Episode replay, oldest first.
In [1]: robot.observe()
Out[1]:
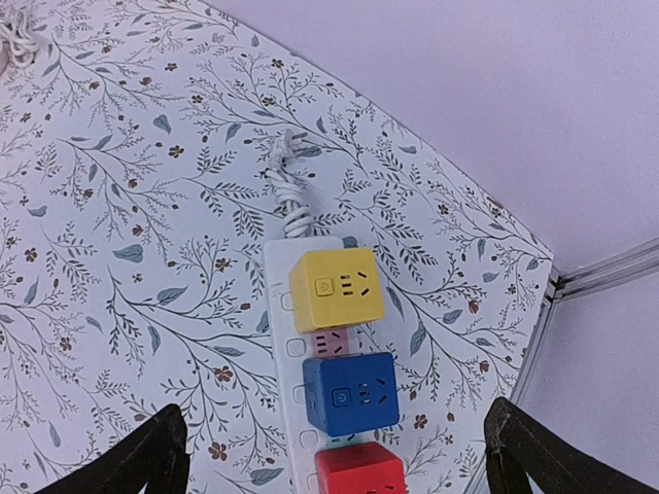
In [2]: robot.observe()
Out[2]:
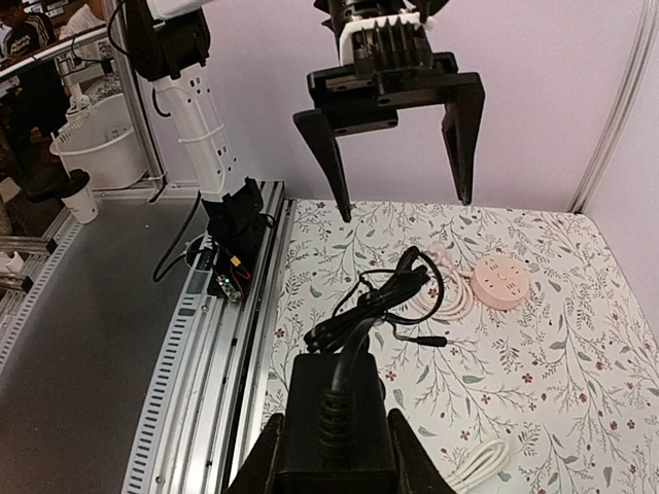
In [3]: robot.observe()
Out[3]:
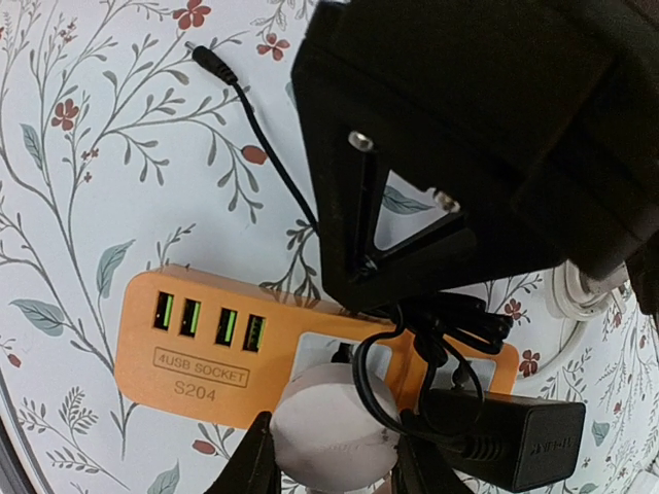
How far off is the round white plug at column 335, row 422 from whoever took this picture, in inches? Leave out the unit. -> 3.1
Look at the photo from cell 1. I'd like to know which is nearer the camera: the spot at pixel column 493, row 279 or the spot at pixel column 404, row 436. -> spot at pixel column 404, row 436
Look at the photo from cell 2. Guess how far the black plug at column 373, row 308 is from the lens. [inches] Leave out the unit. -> 5.5
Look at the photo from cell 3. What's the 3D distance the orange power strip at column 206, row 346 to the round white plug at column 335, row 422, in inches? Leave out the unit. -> 2.1
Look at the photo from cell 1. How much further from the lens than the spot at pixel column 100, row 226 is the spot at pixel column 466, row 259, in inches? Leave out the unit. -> 4.1
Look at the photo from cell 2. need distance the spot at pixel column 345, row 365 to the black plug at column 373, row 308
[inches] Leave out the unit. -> 2.1
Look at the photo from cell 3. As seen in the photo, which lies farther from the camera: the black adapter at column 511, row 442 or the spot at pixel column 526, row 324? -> spot at pixel column 526, row 324
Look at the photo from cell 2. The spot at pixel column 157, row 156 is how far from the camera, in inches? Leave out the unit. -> 28.0
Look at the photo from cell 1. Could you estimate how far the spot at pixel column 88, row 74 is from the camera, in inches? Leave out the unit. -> 14.1
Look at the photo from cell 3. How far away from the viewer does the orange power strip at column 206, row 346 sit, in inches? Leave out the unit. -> 4.3
